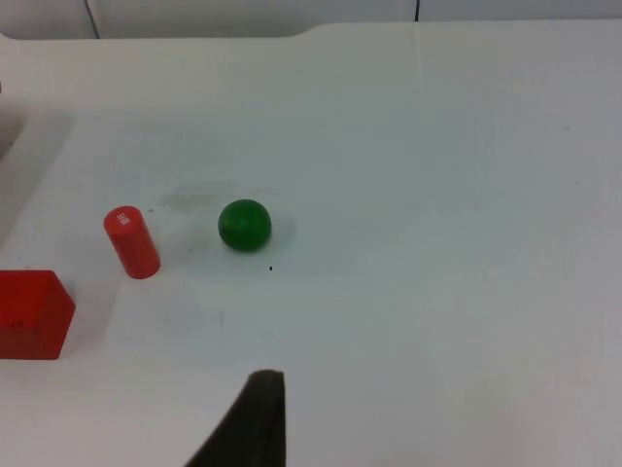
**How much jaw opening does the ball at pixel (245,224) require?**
1.7 in

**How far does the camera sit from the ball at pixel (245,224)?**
It's about 18.6 in away.

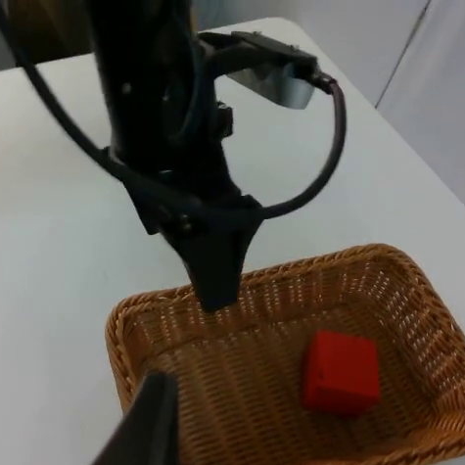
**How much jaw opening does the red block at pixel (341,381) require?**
2.2 in

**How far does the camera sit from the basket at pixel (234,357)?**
It's about 20.7 in away.

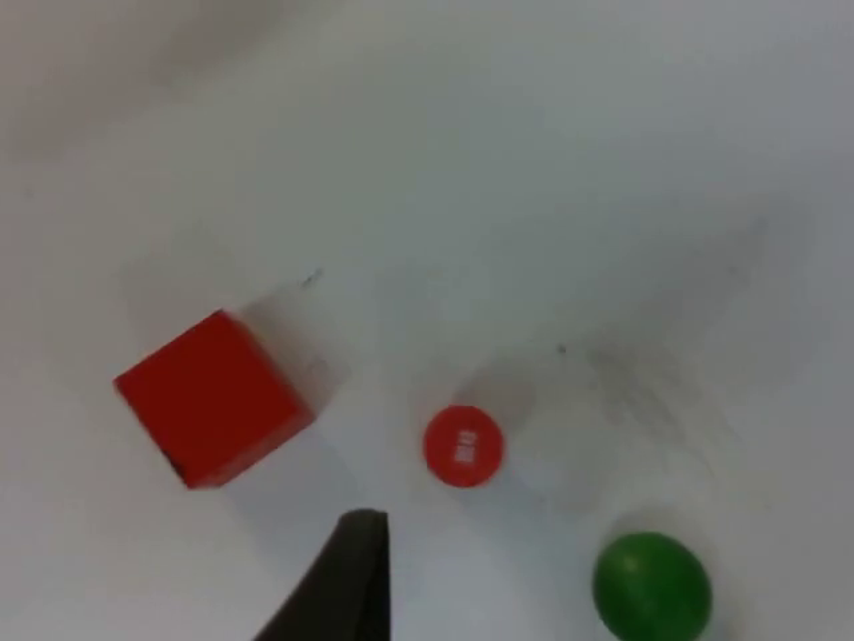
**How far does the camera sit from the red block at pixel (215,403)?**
It's about 11.8 in away.

